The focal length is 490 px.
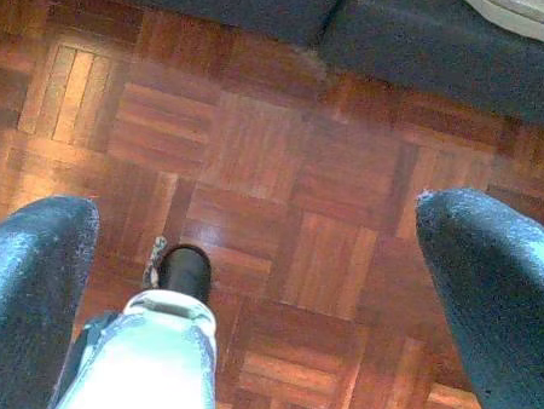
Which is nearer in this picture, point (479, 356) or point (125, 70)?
point (479, 356)

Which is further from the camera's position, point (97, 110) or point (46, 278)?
point (97, 110)

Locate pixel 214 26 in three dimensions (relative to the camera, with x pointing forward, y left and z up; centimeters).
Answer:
(65.7, 8.1, 24.7)

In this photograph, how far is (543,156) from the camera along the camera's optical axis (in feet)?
2.38

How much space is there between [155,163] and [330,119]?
0.25 metres

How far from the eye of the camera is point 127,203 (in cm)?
66.0

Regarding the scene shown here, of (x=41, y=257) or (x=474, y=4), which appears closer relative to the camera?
(x=41, y=257)

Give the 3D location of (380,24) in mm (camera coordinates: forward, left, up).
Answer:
(471, -104, 175)

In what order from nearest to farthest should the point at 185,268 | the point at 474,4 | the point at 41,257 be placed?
the point at 41,257 → the point at 474,4 → the point at 185,268

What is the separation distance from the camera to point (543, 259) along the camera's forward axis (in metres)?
0.07

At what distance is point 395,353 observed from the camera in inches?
28.09

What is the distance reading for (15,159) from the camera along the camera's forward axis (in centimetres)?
63.7

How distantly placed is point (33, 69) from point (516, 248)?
69.2 centimetres

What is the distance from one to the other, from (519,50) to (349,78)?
252mm

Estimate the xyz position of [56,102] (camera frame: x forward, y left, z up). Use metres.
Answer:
(0.639, 0.297, 0.140)

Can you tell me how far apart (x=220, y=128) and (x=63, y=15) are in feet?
0.87

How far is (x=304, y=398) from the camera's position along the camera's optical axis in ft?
2.31

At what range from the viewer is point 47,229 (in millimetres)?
77

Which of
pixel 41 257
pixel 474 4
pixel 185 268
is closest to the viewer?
pixel 41 257

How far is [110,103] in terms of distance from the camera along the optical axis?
2.124 ft

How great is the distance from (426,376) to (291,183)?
0.34m

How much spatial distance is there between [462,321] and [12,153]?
26.70 inches

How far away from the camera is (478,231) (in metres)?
0.08
